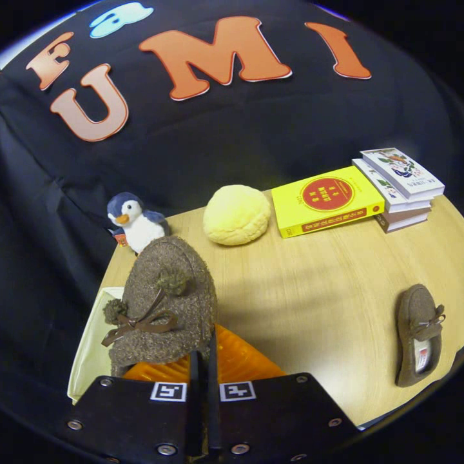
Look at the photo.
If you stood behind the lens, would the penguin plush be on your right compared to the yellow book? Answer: No.
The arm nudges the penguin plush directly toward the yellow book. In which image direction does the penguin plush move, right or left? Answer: Right.
